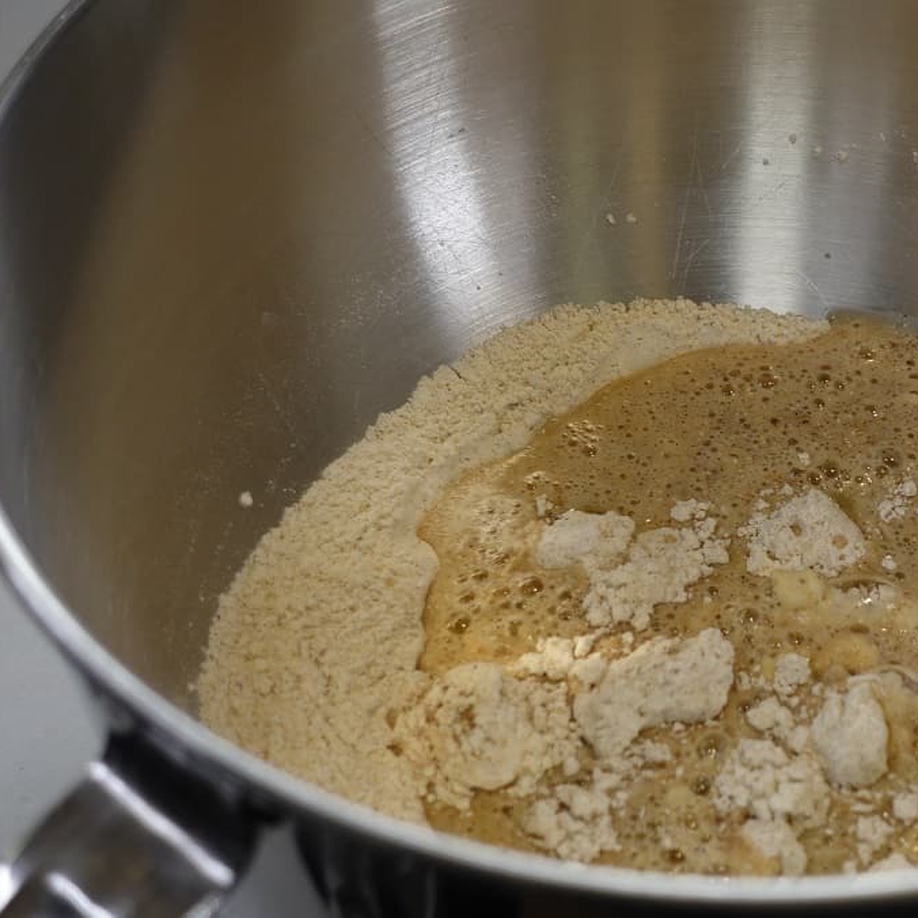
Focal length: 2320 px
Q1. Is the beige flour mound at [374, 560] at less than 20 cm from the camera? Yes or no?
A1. No

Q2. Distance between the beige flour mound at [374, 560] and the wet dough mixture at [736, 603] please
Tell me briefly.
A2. roughly 6.2 cm

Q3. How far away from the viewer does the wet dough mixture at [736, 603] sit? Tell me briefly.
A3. It's 38.9 cm away.

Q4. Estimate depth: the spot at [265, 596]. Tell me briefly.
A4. Estimated at 38.2 cm.

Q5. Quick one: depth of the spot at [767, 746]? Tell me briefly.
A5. The depth is 36.3 cm.

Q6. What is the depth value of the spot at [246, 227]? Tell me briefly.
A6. The camera is 38.9 cm from the spot at [246, 227].

